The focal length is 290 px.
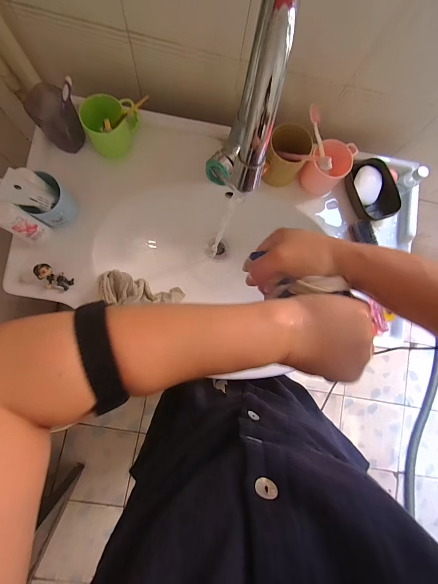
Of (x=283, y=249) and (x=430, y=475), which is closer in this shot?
(x=283, y=249)

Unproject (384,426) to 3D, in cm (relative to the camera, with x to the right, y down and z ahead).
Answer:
(79.3, 64.5, 137.6)

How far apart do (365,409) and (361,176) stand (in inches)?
47.22

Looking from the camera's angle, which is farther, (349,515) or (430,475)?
(430,475)

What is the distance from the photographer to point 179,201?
26.14 inches

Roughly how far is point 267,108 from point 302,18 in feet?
1.538

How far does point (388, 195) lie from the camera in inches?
23.99

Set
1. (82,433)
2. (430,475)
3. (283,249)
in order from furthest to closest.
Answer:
(430,475)
(82,433)
(283,249)

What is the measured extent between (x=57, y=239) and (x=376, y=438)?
61.40 inches

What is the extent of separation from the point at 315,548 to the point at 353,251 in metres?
0.220

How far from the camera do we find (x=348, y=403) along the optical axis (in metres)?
1.365

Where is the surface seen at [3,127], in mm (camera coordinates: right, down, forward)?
(-577, -442, 771)

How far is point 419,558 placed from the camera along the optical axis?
0.145 meters

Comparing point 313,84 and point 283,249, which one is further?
point 313,84

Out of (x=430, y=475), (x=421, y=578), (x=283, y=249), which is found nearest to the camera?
(x=421, y=578)

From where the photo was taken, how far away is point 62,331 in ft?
0.612

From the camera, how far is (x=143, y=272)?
65.8cm

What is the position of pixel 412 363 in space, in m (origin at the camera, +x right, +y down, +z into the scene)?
(0.935, 0.347, 1.389)

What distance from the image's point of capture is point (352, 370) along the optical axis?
0.835ft

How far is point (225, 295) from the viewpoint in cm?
72.6

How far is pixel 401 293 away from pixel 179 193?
525 mm

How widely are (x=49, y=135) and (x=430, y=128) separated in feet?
5.160

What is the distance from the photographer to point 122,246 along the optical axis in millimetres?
621
